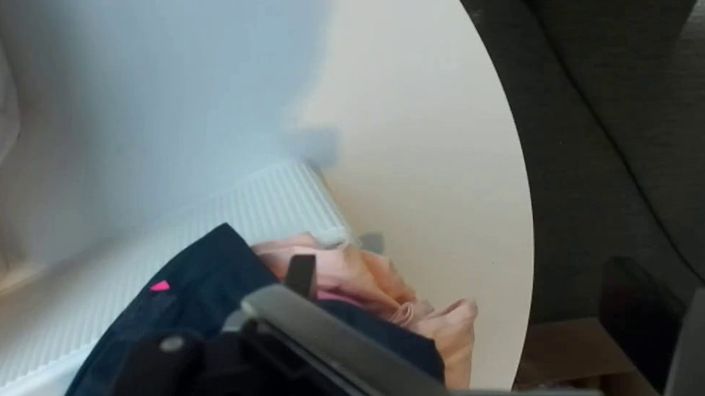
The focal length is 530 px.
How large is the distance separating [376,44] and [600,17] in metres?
1.169

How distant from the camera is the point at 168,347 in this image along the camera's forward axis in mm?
102

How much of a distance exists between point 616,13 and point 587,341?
907 mm

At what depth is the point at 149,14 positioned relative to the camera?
40.3 cm

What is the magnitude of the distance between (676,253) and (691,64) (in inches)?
23.17

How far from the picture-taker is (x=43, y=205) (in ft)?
1.386

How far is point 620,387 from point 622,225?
1.619 ft

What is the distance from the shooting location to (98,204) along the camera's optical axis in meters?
0.434

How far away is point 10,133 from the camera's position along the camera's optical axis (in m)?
0.359

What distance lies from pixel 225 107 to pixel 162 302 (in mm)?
203

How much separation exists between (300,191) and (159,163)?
142 millimetres

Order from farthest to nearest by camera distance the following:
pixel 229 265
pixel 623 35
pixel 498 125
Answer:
pixel 623 35, pixel 498 125, pixel 229 265

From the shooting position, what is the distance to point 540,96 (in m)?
1.408

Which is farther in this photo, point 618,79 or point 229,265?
point 618,79

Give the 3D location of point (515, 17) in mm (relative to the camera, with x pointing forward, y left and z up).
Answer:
(1332, -409, 454)

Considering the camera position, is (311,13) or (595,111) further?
(595,111)

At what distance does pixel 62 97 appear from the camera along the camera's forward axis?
40.4cm

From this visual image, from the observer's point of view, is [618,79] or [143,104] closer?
[143,104]

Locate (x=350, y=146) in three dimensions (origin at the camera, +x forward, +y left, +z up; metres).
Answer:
(0.479, 0.002, 0.046)

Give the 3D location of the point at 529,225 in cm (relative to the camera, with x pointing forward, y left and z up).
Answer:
(55.9, -18.7, -2.9)

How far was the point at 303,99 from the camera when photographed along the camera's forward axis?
45.4 cm

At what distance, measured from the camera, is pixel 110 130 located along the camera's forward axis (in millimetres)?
420

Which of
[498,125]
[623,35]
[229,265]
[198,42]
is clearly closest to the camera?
[229,265]
